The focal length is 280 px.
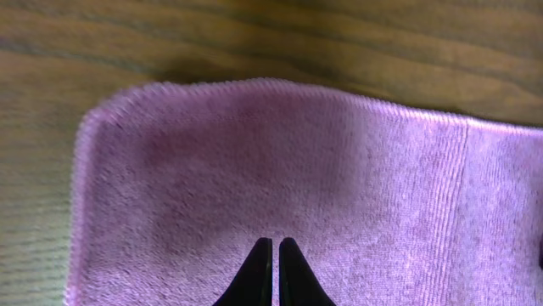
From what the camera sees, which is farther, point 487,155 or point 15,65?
point 487,155

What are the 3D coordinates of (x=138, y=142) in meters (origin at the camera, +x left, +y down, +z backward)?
(0.054, -0.005, -0.111)

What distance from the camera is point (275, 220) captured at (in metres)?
0.13

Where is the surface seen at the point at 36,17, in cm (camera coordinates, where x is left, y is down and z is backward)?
(8.2, -4.7, -9.5)

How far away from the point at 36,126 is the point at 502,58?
0.719ft

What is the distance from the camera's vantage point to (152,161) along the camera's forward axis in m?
0.11

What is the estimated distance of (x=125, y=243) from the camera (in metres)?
0.11

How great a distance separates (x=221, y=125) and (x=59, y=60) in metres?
0.06

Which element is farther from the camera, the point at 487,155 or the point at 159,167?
the point at 487,155

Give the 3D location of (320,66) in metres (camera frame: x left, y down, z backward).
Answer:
(-0.021, -0.038, -0.122)

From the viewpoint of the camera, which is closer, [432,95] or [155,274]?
[155,274]

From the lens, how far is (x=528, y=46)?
15.2 cm

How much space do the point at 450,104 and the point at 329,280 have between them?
0.11m

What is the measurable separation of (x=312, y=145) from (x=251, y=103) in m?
0.03

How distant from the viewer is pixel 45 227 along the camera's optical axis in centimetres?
9.9

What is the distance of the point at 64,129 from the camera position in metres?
0.10

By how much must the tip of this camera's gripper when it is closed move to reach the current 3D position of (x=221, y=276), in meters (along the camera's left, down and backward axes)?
(0.022, 0.020, -0.025)

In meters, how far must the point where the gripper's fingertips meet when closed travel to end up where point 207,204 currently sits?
0.04

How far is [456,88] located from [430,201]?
0.06 metres

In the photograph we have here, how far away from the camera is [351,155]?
0.437ft

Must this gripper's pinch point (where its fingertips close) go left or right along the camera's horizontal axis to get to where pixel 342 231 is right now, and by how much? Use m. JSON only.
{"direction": "right", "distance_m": 0.035}

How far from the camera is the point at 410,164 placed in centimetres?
14.0

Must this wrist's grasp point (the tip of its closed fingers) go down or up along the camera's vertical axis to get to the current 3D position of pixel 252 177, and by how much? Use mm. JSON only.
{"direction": "up", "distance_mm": 23}

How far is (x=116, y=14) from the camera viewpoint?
10.1 centimetres

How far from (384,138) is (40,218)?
0.15 meters
